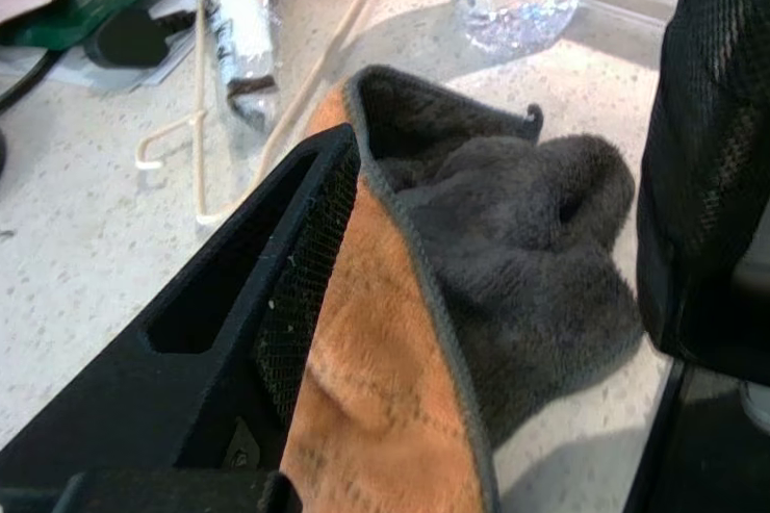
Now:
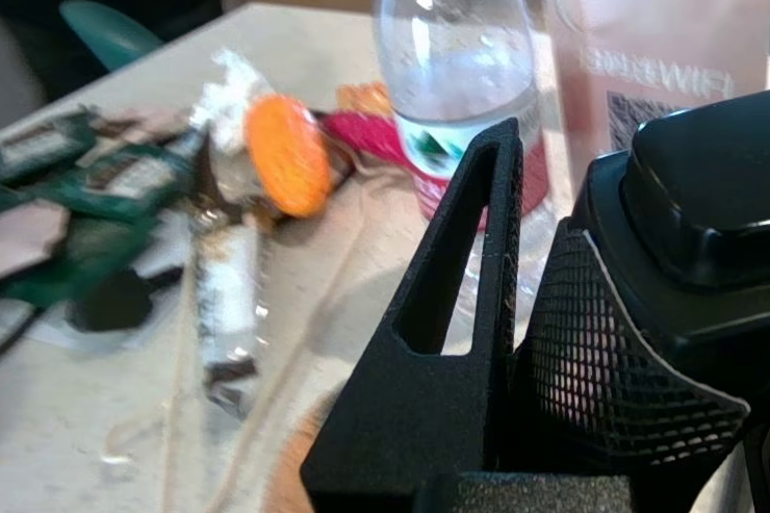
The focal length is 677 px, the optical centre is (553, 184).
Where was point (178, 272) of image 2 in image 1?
[190, 16]
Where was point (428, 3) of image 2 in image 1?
out of view
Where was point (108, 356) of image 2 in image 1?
[130, 92]
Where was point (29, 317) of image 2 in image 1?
[46, 62]
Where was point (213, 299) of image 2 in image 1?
[228, 25]
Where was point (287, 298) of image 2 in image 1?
[302, 39]
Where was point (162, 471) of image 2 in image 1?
[195, 180]
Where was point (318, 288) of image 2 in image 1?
[332, 30]
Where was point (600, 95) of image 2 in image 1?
out of view
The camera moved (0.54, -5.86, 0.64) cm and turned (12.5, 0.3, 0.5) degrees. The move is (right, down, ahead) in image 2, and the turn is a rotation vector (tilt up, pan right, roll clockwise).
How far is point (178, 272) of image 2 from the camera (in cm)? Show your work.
In image 1: (190, 16)
Lens distortion: small
With the camera's turn undone = (190, 16) rotated by (-12.5, -0.3, -0.5) degrees = (195, 170)
Parallax in y = 170 - 272 = -102 px
Pixels from centre = 170 - 184 = -14 px
Depth = (focal length * move down - pixels from centre * move ahead) / parallax = (677 * (-5.86) - (-14) * 0.64) / (-102) = (-3967.22 - (-8.96)) / (-102) = -3958.26 / (-102) = 38.8 cm
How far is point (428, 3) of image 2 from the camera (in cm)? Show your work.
In image 1: out of view, so can't triangulate
Estimated depth ≈ 25.1 cm
